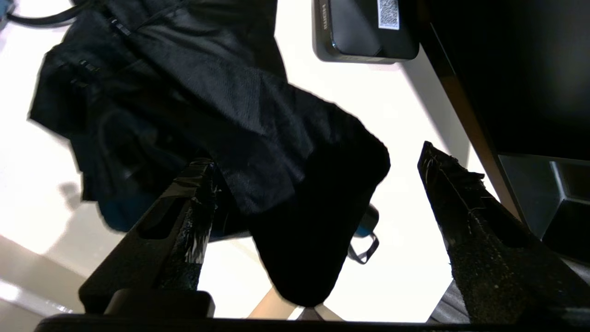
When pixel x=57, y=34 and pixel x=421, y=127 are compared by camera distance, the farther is pixel x=421, y=127.
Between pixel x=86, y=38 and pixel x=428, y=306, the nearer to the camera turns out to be pixel x=86, y=38.
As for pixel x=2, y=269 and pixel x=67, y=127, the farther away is pixel x=2, y=269.
